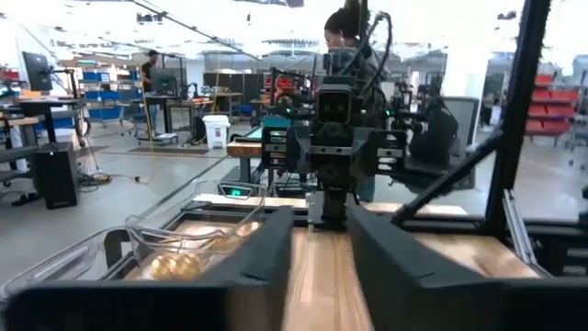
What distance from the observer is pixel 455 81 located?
4.75 meters

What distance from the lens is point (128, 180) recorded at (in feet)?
12.12

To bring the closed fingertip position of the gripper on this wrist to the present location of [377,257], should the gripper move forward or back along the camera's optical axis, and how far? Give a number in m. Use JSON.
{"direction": "back", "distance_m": 0.032}

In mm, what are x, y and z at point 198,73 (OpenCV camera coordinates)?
(-1707, -1663, 5214)

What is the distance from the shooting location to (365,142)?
370mm

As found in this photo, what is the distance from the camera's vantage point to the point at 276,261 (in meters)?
0.07

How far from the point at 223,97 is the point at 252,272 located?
17.840ft

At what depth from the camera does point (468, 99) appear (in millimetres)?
2392

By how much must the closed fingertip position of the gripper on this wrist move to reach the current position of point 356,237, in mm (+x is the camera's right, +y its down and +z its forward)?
(9, 3, -16)

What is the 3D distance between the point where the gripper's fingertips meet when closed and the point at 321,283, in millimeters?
438

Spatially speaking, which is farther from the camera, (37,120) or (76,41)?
(76,41)

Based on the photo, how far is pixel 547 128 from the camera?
5.17 m

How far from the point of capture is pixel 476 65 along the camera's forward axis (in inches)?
182.87

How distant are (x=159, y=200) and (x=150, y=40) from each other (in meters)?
3.30

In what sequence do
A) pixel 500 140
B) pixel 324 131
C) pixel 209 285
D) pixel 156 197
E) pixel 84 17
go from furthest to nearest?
pixel 84 17, pixel 156 197, pixel 500 140, pixel 324 131, pixel 209 285

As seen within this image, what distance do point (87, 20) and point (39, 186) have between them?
10.346ft

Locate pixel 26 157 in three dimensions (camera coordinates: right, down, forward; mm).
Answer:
(-2701, -100, 2943)

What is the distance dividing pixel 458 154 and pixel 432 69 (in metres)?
2.86

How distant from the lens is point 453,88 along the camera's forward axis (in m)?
4.81

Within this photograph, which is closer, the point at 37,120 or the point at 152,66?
the point at 37,120

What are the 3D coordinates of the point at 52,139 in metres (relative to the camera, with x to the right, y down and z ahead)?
(-2.979, -0.348, 3.602)

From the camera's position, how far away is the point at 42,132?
3.66 metres

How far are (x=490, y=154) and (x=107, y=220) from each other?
2.94m

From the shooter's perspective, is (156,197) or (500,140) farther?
(156,197)

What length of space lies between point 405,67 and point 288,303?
16.641 feet

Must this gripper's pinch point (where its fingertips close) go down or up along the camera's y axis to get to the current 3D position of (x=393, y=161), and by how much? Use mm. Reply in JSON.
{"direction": "up", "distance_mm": 28}

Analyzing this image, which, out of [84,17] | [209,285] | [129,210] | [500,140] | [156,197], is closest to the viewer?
[209,285]
